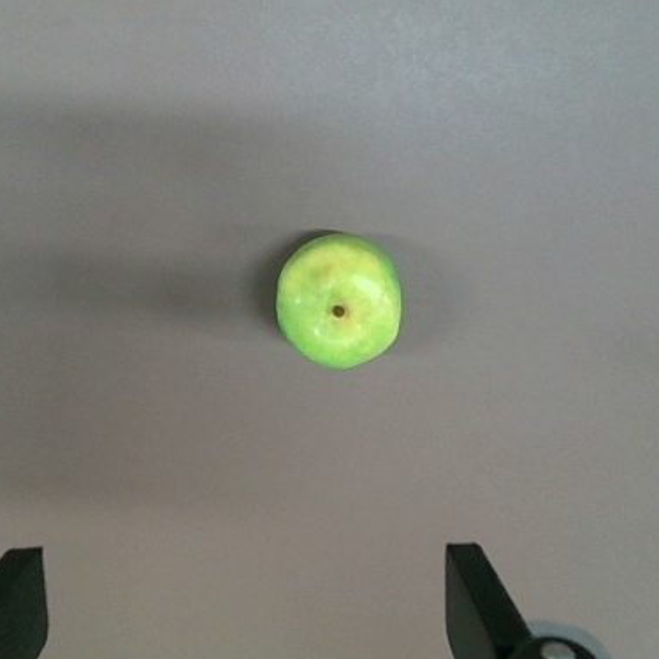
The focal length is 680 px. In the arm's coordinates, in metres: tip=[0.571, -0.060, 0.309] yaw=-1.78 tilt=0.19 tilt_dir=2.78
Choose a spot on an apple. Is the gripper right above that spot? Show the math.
Apple: pixel (340, 306)
Going straight down, the gripper lands at: (280, 281)
Offset right in the image ≈ 0.035 m
Offset up in the image ≈ -0.012 m
Image right, in the arm's axes = (cos(yaw), sin(yaw)) = (cos(-1.78), sin(-1.78)) = (-0.208, -0.978)
Image up, in the arm's axes = (-sin(yaw), cos(yaw)) = (0.978, -0.208)
Move = offset right * image right + offset up * image up = 0.035 * (-0.208, -0.978) + (-0.012) * (0.978, -0.208) = (-0.019, -0.032) m
New position = tip + move = (0.571, -0.060) + (-0.019, -0.032) = (0.552, -0.092) m
Length of the move = sqrt((-0.019)^2 + (-0.032)^2) = 0.037 m
Lined up (within 0.02 m)? 0.037 >= 0.02, so no
